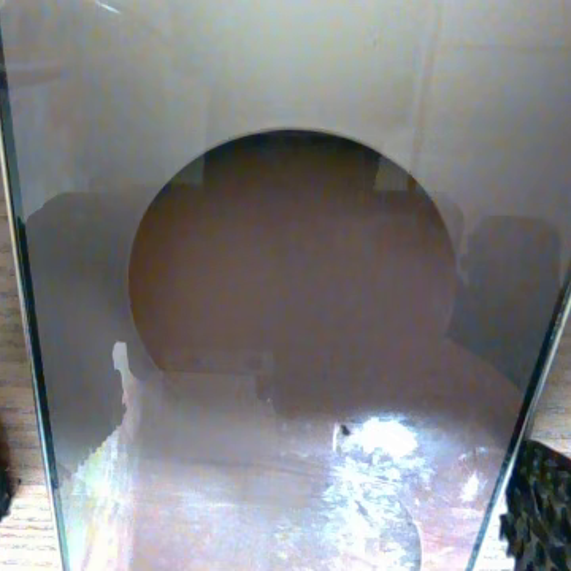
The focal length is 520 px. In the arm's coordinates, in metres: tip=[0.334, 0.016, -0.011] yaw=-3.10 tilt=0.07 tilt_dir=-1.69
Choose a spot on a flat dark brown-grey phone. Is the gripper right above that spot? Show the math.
Flat dark brown-grey phone: pixel (292, 349)
Where the gripper would land: (258, 468)
Error right in the picture ≈ 0.005 m
Error up in the picture ≈ 0.028 m
Picture right, in the arm's axes = (cos(yaw), sin(yaw)) = (cos(-3.10), sin(-3.10)) = (-0.999, -0.042)
Picture up, in the arm's axes = (-sin(yaw), cos(yaw)) = (0.042, -0.999)
Move = error right × picture right + error up × picture up = 0.005 × (-0.999, -0.042) + 0.028 × (0.042, -0.999) = (-0.004, -0.028) m
Target = tip + move = (0.334, 0.016) + (-0.004, -0.028) = (0.330, -0.012) m
Length of the move = √((-0.004)² + (-0.028)²) = 0.028 m
Lined up (within 0.02 m)? 0.028 ≥ 0.02, so no
